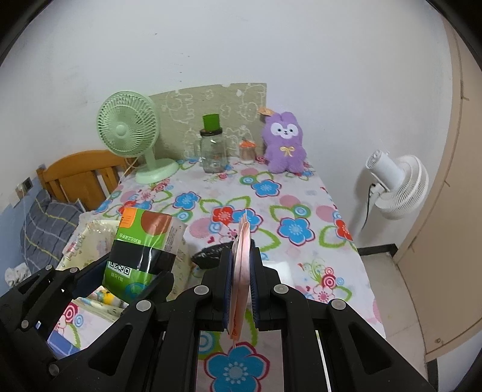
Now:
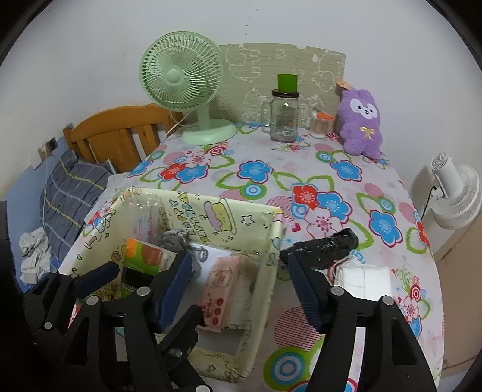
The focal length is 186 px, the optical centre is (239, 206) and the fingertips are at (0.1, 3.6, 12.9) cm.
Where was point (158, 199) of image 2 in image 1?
[111, 226]
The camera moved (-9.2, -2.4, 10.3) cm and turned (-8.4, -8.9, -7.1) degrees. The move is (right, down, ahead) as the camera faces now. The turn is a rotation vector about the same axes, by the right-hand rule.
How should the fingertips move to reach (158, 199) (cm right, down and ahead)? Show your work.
Match in image 1: (111, 226)
Lens distortion: too large to triangulate
Estimated depth ≈ 20.6 cm
Right of the camera ≈ -9.6 cm
Down from the camera ≈ -0.9 cm
From the fingertips = (right, down, depth) - fingertips = (-9.6, -0.9, 20.6) - (0.1, 3.6, 12.9) = (-9.7, -4.5, 7.7) cm
Between the fingers? no
